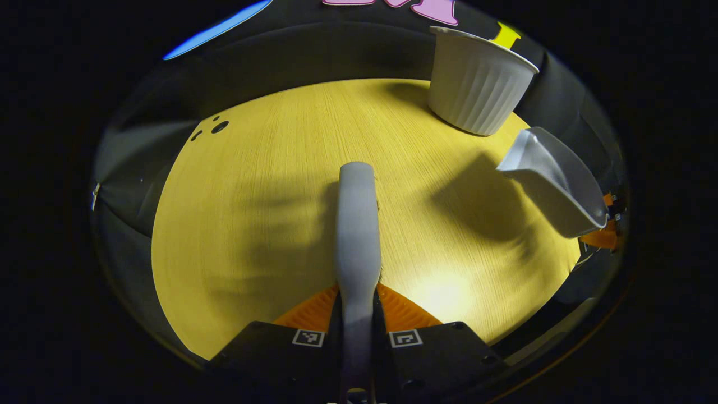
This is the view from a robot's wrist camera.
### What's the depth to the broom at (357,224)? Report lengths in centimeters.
12.4 cm

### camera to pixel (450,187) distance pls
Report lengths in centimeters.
21.5 cm

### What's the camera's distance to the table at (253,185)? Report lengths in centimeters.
20.9 cm

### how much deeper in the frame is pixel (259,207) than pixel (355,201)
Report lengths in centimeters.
6.2 cm

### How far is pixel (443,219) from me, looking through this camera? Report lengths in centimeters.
19.3 cm

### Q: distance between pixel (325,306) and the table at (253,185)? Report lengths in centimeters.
19.3 cm

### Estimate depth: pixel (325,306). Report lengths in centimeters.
9.9 cm

